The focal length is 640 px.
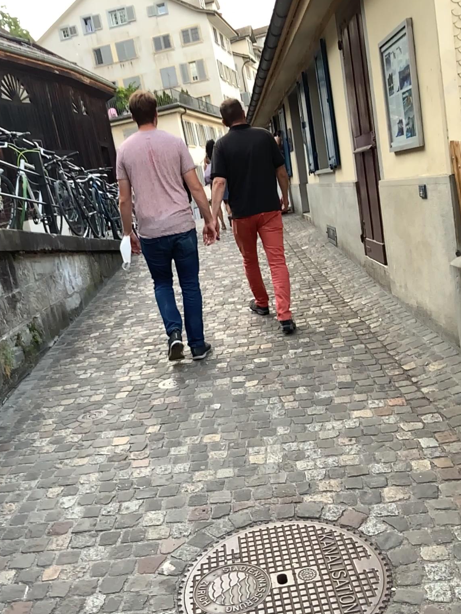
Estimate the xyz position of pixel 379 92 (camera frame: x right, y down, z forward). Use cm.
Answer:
(108, -156, 476)

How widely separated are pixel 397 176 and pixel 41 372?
298 cm

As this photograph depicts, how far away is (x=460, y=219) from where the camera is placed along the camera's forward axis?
3458 millimetres

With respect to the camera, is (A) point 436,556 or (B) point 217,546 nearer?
(A) point 436,556

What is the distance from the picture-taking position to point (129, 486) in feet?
9.77

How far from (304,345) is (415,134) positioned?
158 centimetres

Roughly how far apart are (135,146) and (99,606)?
3.04m

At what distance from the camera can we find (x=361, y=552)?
2.26m

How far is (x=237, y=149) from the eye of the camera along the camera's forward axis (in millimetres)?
4934

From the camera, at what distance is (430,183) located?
151 inches

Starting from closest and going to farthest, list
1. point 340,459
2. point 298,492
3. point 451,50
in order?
point 298,492, point 340,459, point 451,50

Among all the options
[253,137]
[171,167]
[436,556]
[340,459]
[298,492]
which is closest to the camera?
[436,556]

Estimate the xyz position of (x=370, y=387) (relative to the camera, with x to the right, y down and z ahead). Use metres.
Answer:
(0.80, 0.46, 3.67)

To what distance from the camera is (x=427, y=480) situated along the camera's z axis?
8.62 feet

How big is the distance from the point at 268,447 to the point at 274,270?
204 cm

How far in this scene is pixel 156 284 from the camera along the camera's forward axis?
4.61 metres

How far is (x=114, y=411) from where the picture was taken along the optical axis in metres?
3.93

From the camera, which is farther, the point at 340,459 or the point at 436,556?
the point at 340,459

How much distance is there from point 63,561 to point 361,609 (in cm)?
117

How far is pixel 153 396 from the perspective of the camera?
4.07 meters

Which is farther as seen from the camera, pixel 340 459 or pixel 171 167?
pixel 171 167

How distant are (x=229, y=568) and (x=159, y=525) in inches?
17.1

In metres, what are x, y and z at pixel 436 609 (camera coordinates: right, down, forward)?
(0.63, 0.93, 1.93)
